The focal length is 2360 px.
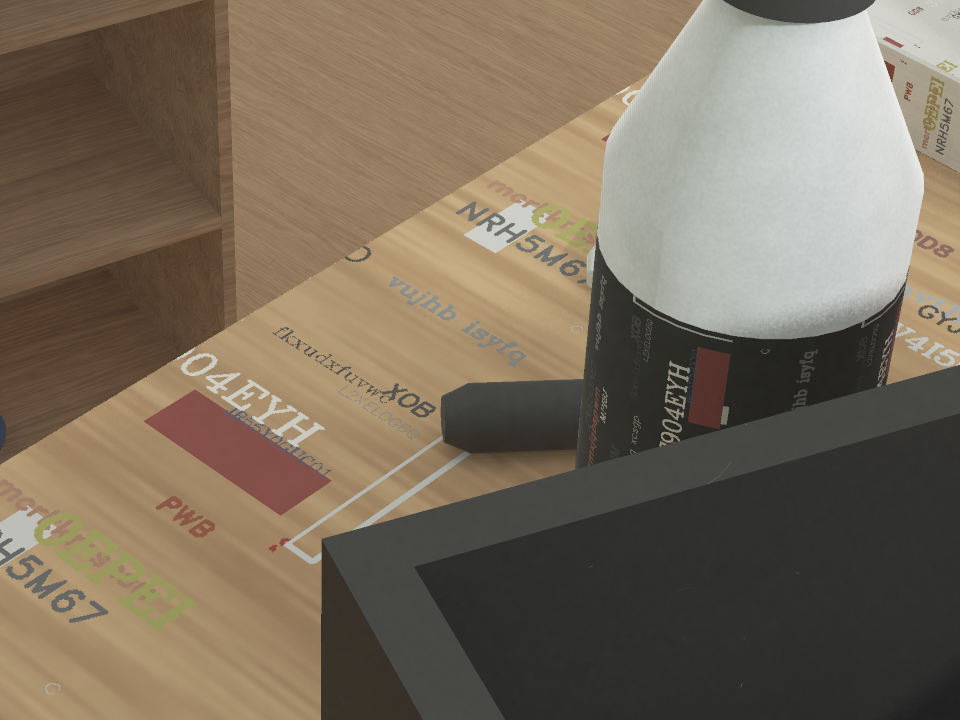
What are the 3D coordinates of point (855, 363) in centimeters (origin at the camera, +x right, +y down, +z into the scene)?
(6.7, 0.1, 41.9)

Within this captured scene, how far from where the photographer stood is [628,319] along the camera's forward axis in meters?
0.42

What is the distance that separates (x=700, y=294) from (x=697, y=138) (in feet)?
0.09

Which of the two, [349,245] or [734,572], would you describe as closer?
[734,572]

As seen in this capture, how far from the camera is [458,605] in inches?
10.62

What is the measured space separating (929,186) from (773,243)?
0.24 m

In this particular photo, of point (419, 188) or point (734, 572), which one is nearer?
point (734, 572)

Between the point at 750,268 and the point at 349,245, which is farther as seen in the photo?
the point at 349,245

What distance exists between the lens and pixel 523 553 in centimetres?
26.9

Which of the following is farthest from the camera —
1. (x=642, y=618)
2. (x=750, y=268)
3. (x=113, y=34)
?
(x=113, y=34)

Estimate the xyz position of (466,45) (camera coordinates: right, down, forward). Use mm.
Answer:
(-14, -318, 2382)

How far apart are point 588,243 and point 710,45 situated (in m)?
0.20

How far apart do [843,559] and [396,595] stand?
0.216 ft

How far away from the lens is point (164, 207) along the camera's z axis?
178.5cm

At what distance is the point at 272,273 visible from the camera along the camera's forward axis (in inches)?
81.70

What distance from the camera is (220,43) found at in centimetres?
168.4

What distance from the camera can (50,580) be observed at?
49.7cm

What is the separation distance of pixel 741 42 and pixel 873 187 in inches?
1.35

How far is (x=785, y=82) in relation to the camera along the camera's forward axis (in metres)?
0.39

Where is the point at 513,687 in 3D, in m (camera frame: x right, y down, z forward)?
(0.004, 0.039, 0.283)

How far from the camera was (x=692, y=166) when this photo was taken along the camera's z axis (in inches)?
15.68

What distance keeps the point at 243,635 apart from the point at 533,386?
9.1 centimetres

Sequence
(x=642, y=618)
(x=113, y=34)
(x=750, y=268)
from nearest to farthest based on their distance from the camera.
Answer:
(x=642, y=618) < (x=750, y=268) < (x=113, y=34)
